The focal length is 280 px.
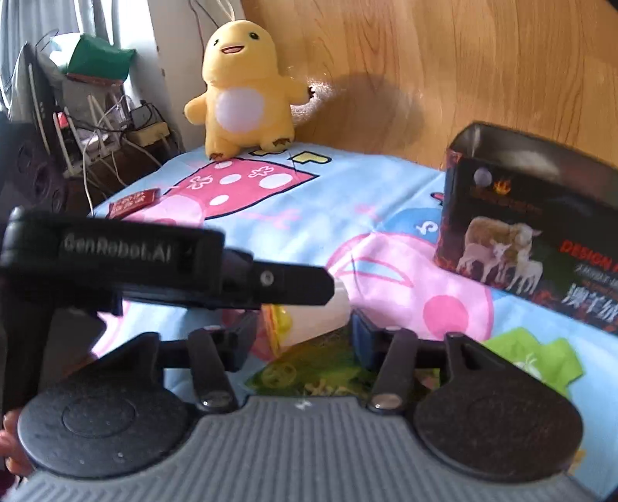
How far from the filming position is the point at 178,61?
49.8 cm

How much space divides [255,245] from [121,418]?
19.2 centimetres

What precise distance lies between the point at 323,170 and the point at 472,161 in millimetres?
218

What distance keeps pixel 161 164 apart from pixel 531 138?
65.5 centimetres

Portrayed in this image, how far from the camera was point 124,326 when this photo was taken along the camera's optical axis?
0.587 feet

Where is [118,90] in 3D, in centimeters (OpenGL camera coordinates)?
(-47.8, 41.0, -55.6)

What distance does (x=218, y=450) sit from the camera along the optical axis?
1.60 inches

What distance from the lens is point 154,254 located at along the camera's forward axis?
2.62 inches

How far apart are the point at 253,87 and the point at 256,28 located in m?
0.094

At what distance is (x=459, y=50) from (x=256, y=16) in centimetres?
37.2

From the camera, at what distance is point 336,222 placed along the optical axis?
0.792 feet

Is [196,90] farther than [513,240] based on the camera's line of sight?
Yes

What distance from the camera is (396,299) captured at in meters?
0.167

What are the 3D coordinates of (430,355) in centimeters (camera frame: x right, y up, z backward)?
(4.2, -3.5, -8.2)

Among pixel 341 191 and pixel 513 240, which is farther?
pixel 341 191

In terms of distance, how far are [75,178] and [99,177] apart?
0.061 m

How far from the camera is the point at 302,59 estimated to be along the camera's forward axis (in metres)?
0.422

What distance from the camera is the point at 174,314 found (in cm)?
18.2

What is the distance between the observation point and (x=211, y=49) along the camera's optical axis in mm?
316

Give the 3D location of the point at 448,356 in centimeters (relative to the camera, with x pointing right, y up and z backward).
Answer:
(4.3, -3.2, -7.2)

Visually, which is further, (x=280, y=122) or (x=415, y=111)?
(x=280, y=122)

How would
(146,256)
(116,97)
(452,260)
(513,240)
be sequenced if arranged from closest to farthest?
(146,256)
(513,240)
(452,260)
(116,97)

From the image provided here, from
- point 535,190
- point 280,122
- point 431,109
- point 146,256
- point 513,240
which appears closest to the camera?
point 146,256
